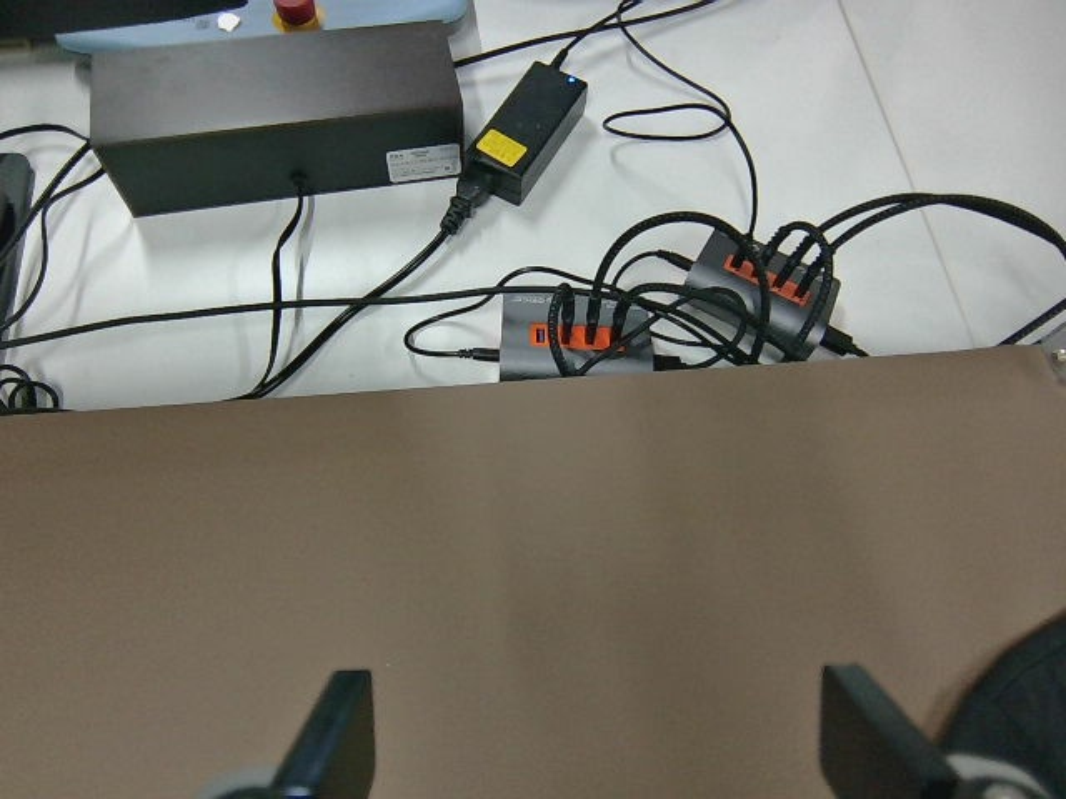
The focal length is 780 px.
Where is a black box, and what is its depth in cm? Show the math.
Pixel: (202, 125)
Edge pixels: (90, 138), (459, 92)
Apparent size = √((459 − 90)² + (138 − 92)²) = 372 px
Actual size ≈ 20.8 cm
Distance from the camera = focal length × actual size ÷ apparent size = 780 × 20.8 ÷ 372 = 43.6 cm
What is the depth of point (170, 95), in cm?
44.1
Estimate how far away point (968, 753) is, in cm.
33.4
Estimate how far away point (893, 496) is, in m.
0.387
